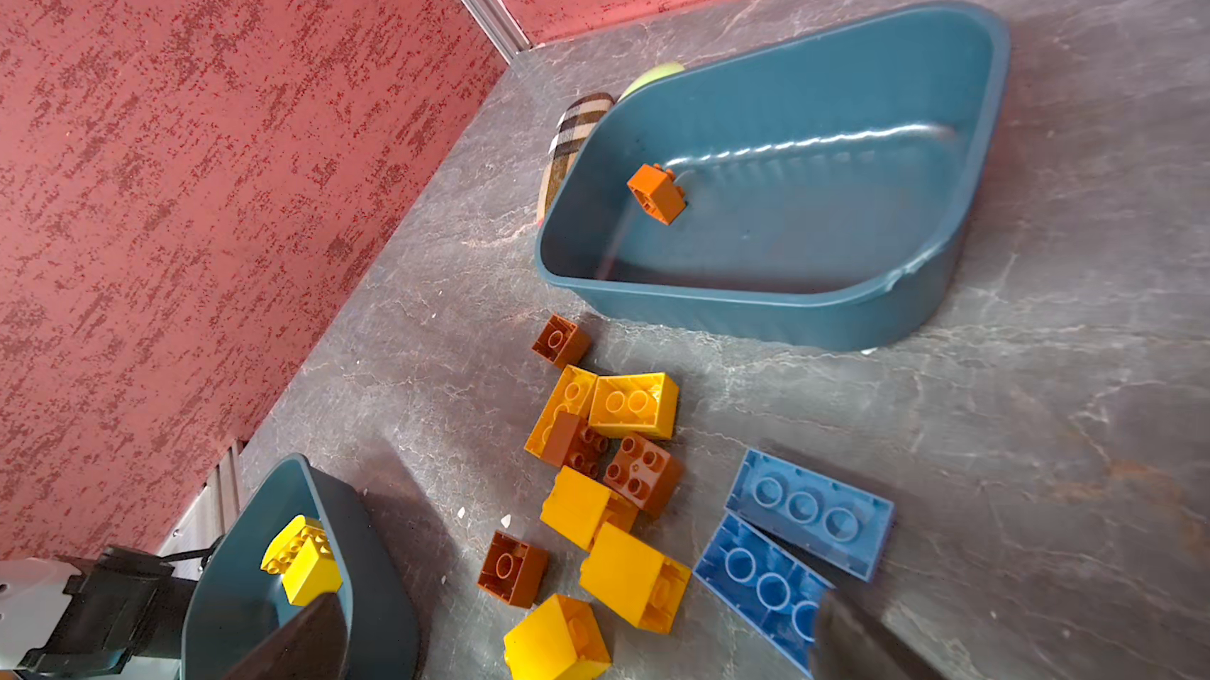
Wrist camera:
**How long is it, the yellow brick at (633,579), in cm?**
4.8

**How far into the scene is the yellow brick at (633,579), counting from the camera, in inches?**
8.8

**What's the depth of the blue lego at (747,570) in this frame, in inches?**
8.3

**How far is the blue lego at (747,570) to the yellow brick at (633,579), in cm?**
5.1

